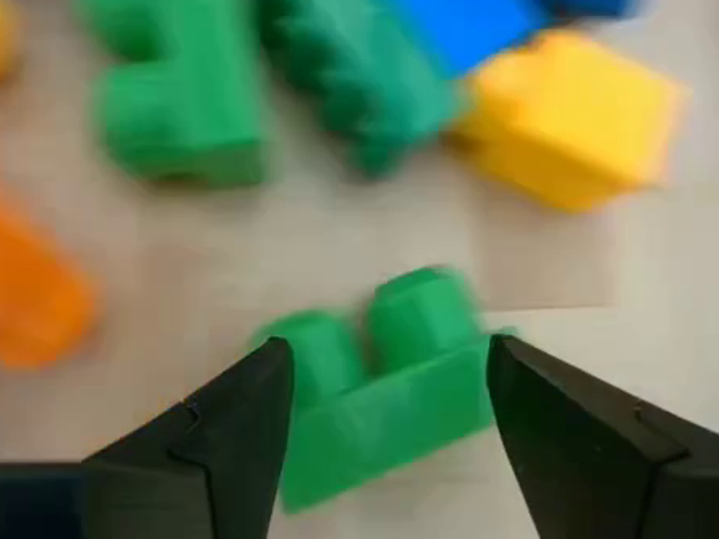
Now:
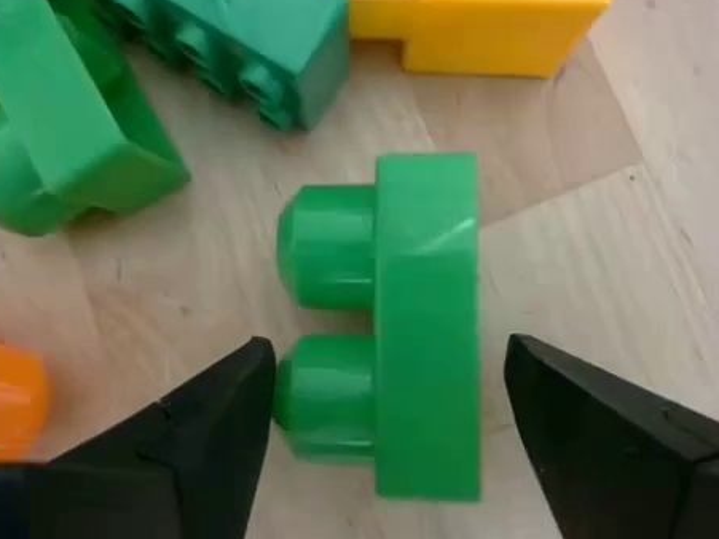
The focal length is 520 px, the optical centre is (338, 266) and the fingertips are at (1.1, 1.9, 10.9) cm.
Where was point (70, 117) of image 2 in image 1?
[226, 100]
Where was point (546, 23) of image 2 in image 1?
[588, 179]
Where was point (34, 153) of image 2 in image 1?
[184, 115]
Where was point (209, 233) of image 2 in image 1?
[267, 228]
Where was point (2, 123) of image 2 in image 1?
[155, 76]
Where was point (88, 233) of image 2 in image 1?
[172, 190]
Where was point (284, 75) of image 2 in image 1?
[396, 139]
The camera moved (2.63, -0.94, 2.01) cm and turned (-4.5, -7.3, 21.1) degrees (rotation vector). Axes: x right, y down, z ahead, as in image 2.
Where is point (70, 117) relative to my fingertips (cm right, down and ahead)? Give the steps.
In image 1: (226, 100)
Lens distortion: small
With the camera's turn undone = (226, 100) rotated by (4.5, 7.3, -21.1) degrees = (231, 100)
Parallax in x = 231 - 70 = 161 px
Pixels from centre = 231 - 338 = -107 px
Depth = (focal length * move right - pixels from centre * move ahead) / parallax = (520 * 2.63 - (-107) * 2.01) / 161 = (1367.6 - (-215.07)) / 161 = 1582.67 / 161 = 9.8 cm
Right of the camera = (x - centre x) * depth / focal length = (70 - 338) * 9.8 / 520 = -5.1 cm
Down from the camera = (y - centre y) * depth / focal length = (117 - 266) * 9.8 / 520 = -2.8 cm
From the fingertips = (right, down, depth) - fingertips = (-5.1, -2.8, 9.8) - (1.1, 1.9, 10.9) = (-6.2, -4.7, -1.1) cm
Between the fingers? no
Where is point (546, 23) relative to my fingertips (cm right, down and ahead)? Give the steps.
In image 1: (588, 179)
Lens distortion: small
With the camera's turn undone = (588, 179) rotated by (4.5, 7.3, -21.1) degrees = (619, 24)
Parallax in x = 619 - 546 = 73 px
Pixels from centre = 619 - 338 = 281 px
Depth = (focal length * move right - pixels from centre * move ahead) / parallax = (520 * 2.63 - 281 * 2.01) / 73 = (1367.6 - 564.81) / 73 = 802.79 / 73 = 11.0 cm
Right of the camera = (x - centre x) * depth / focal length = (546 - 338) * 11.0 / 520 = 4.4 cm
Down from the camera = (y - centre y) * depth / focal length = (23 - 266) * 11.0 / 520 = -5.1 cm
From the fingertips = (right, down, depth) - fingertips = (4.4, -5.1, 11.0) - (1.1, 1.9, 10.9) = (3.3, -7.0, 0.1) cm
Between the fingers? no
